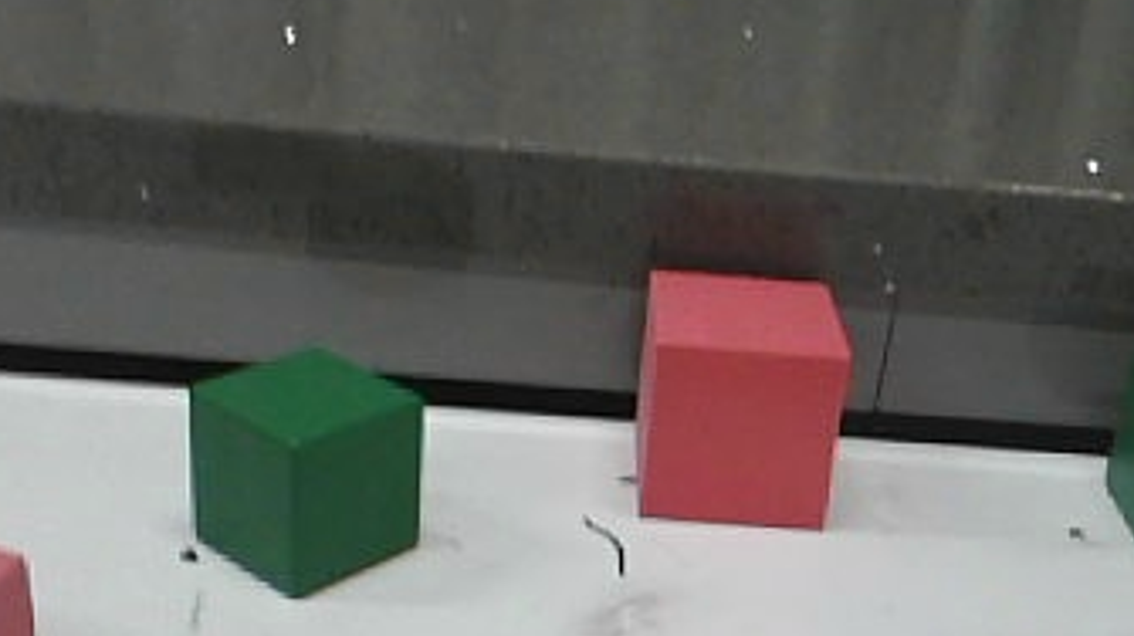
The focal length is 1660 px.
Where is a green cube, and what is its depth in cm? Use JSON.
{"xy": [306, 448], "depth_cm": 44.8}
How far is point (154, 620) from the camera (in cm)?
45.2
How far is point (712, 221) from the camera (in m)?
0.554
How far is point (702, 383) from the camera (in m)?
0.502
